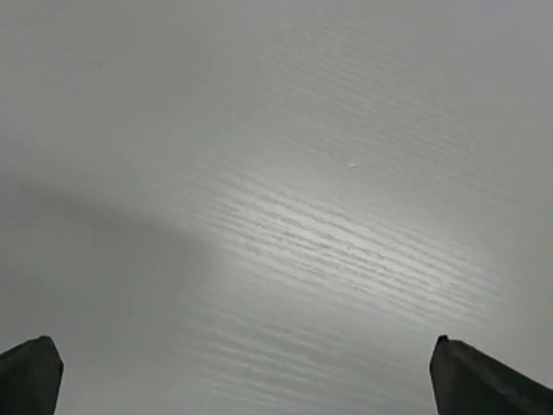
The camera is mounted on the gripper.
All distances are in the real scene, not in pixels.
(1) Give an estimate of the distance between the spot at pixel x=422, y=18 and the spot at pixel x=180, y=39.
Solution: 11.1 cm
(2) how far away is the spot at pixel x=294, y=40 from the camera in this shot
Solution: 28.0 cm
(3) Give the depth of the spot at pixel x=486, y=154 relative to the camera.
Solution: 30.8 cm
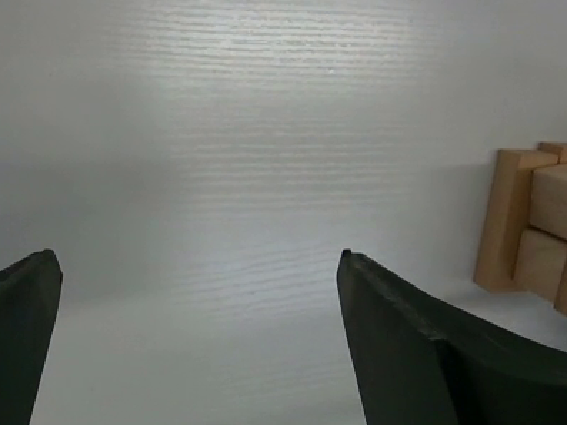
(4) Give an estimate of the distance between the spot at pixel x=142, y=14 and the spot at pixel x=353, y=263.
Solution: 14.1 cm
(5) how far away is the spot at pixel x=510, y=72 from the camera in this shot
Solution: 28.6 cm
(6) Give the depth of the spot at pixel x=310, y=284 relative to the camera.
Solution: 28.2 cm
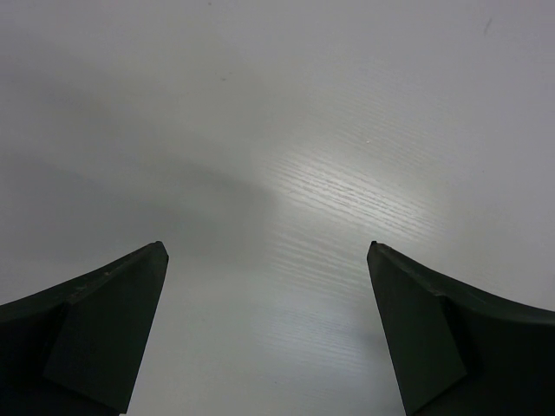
(7) Give an estimate of the distance between the spot at pixel x=72, y=257 and the spot at pixel x=457, y=250.
Solution: 30.4 cm
(8) how far away is the spot at pixel x=315, y=218 from the camera in this shot
Solution: 26.5 cm
(9) Give the depth of the spot at pixel x=506, y=85 relative to the camera.
Solution: 27.4 cm
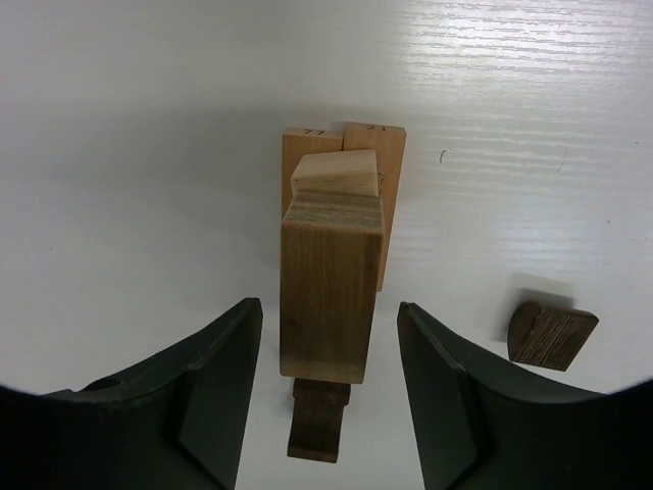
(10) Give an estimate of the distance between the spot at pixel x=636, y=32 and the spot at pixel x=41, y=55.
Solution: 23.4 cm
(11) how far away is the spot at pixel x=67, y=324 from the camera in this shot
Solution: 23.6 cm
(12) Give the depth of the spot at pixel x=478, y=342 relative to the camera.
Solution: 21.8 cm
